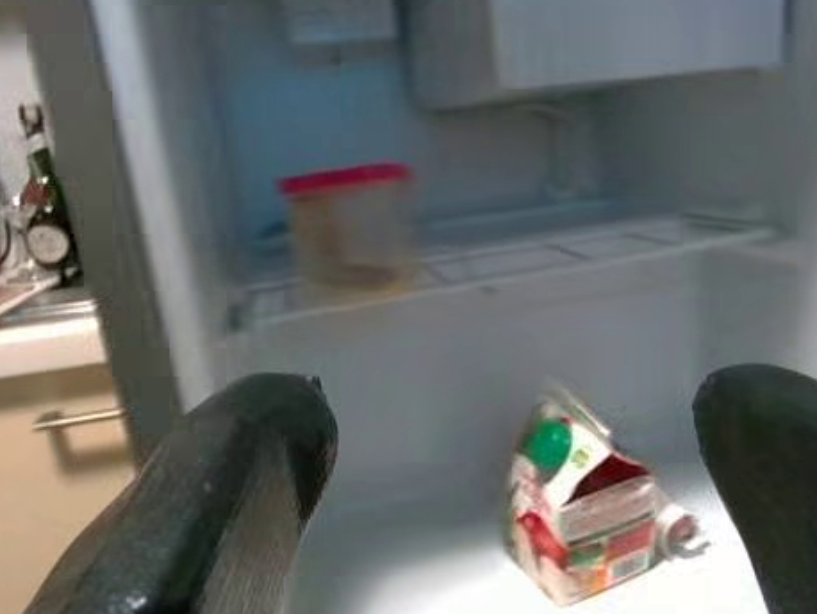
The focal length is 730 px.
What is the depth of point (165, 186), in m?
0.280
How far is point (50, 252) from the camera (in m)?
1.010
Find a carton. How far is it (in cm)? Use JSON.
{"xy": [582, 506], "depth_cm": 41.4}
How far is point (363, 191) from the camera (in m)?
0.392
